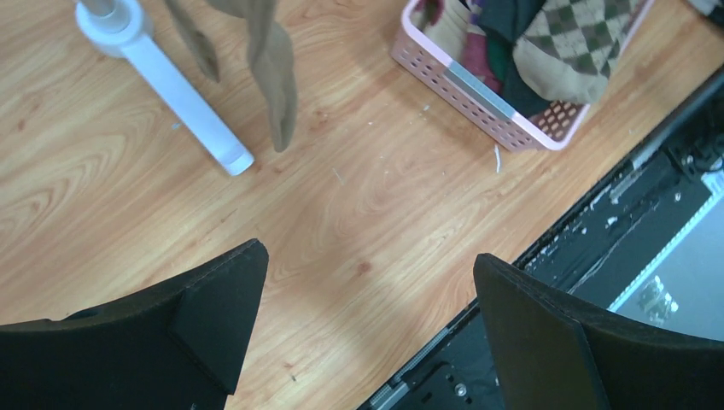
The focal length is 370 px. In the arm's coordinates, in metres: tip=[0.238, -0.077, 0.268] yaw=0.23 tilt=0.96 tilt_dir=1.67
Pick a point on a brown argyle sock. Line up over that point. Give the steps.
Brown argyle sock: at (566, 50)
Where the gripper would land: (325, 243)
Error right in the image ≈ 0.225 m
Error up in the image ≈ 0.194 m
Image right, in the arm's axes = (cos(yaw), sin(yaw)) = (cos(0.23), sin(0.23)) = (0.974, 0.228)
Image up, in the arm's axes = (-sin(yaw), cos(yaw)) = (-0.228, 0.974)
Move = error right × image right + error up × image up = 0.225 × (0.974, 0.228) + 0.194 × (-0.228, 0.974) = (0.175, 0.240) m
Target = tip + move = (0.238, -0.077) + (0.175, 0.240) = (0.413, 0.163) m
Length of the move = √(0.175² + 0.240²) = 0.297 m
Lined up before the move (within 0.02 m)? 0.297 ≥ 0.02, so no
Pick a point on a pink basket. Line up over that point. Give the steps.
Pink basket: at (544, 131)
Where the gripper would land: (325, 243)
Error right in the image ≈ 0.231 m
Error up in the image ≈ 0.125 m
Image right, in the arm's axes = (cos(yaw), sin(yaw)) = (cos(0.23), sin(0.23)) = (0.974, 0.228)
Image up, in the arm's axes = (-sin(yaw), cos(yaw)) = (-0.228, 0.974)
Move = error right × image right + error up × image up = 0.231 × (0.974, 0.228) + 0.125 × (-0.228, 0.974) = (0.196, 0.174) m
Target = tip + move = (0.238, -0.077) + (0.196, 0.174) = (0.434, 0.097) m
Length of the move = √(0.196² + 0.174²) = 0.262 m
Lined up before the move (within 0.02 m)? 0.262 ≥ 0.02, so no
